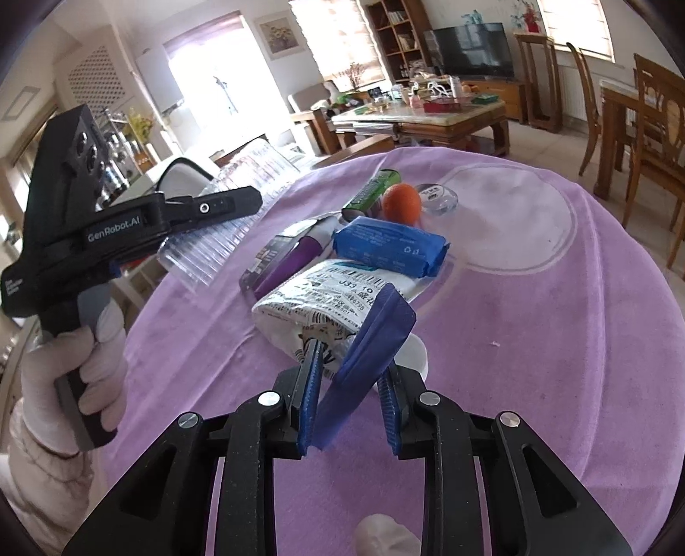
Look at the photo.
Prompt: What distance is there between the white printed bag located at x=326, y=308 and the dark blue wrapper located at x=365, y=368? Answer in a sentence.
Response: I get 0.046 metres.

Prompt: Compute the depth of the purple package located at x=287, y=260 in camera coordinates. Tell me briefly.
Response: About 0.222 metres.

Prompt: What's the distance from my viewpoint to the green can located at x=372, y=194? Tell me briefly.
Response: Depth: 0.267 metres.

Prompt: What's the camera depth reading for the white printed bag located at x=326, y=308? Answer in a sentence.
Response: The white printed bag located at x=326, y=308 sits about 0.134 metres away.

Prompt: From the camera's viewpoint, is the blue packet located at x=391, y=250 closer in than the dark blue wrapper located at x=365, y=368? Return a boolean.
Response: false

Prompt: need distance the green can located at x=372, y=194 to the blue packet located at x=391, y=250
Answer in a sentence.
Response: That's roughly 0.114 metres.

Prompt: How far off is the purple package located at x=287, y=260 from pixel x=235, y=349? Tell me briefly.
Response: 0.088 metres

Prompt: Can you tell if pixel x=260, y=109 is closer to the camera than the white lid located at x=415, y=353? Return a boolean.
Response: false

